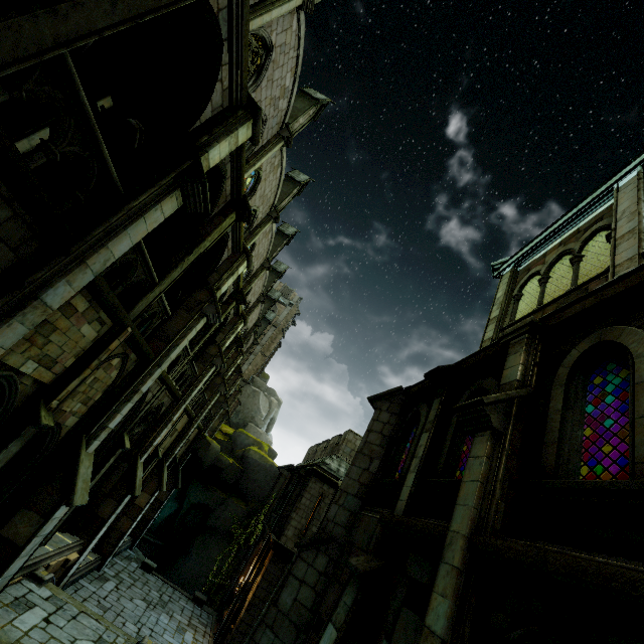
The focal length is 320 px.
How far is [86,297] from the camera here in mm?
6727

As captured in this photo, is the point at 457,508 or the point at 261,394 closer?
the point at 457,508

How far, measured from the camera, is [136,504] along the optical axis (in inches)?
730

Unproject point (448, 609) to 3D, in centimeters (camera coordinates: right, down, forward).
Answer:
(137, 312, 350)

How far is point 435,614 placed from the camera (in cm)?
362

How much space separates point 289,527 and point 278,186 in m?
20.9

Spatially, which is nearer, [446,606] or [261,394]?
[446,606]

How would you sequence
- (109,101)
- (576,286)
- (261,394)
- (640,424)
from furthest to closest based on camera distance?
(261,394), (109,101), (576,286), (640,424)

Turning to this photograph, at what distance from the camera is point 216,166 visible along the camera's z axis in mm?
8984

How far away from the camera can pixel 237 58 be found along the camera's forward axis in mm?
7152

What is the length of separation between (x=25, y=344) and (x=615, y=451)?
13.7m

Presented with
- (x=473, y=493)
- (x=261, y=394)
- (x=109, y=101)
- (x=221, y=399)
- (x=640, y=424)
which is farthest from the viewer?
(x=261, y=394)

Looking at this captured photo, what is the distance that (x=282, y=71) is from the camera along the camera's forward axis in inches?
568

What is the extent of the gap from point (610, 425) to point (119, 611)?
68.1 ft

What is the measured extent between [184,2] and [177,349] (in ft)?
30.0

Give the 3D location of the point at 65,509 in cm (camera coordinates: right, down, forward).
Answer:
(-715, 524, 899)

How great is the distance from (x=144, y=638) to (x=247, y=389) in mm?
33132

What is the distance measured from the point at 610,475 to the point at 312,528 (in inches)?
582

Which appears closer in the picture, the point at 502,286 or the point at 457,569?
the point at 457,569

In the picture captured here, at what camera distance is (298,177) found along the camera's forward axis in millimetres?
24344

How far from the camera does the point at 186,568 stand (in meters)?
25.1

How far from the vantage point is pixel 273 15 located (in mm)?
11211

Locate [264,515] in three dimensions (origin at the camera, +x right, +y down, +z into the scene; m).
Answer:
(-4.82, 16.14, 26.83)
